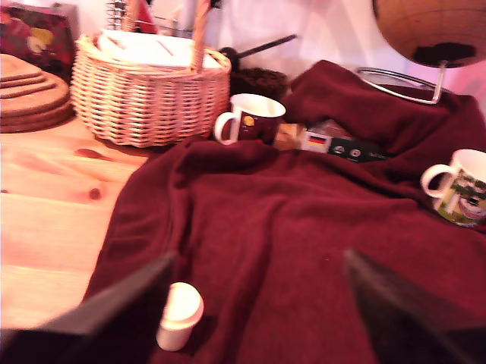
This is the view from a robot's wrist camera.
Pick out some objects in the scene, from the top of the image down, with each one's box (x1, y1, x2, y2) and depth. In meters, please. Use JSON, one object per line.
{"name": "wicker basket", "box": [71, 0, 231, 147], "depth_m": 0.436}
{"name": "brown globe", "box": [372, 0, 486, 67], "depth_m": 0.473}
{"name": "floral box", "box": [0, 2, 79, 83], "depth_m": 0.590}
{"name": "white paper", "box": [99, 30, 221, 68], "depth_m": 0.468}
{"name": "black stick", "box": [238, 34, 297, 58], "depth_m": 0.691}
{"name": "round wooden board", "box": [0, 54, 41, 82], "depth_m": 0.512}
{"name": "dark red cloth", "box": [86, 61, 486, 364], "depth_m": 0.378}
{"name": "round wooden board", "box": [0, 73, 69, 119], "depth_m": 0.484}
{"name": "round wooden board", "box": [0, 74, 46, 89], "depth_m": 0.513}
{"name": "round wooden board", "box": [0, 80, 57, 99], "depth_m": 0.475}
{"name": "mug", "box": [213, 93, 286, 145], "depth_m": 0.487}
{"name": "round wooden board", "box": [0, 102, 74, 133], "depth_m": 0.490}
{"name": "mug", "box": [421, 149, 486, 228], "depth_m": 0.463}

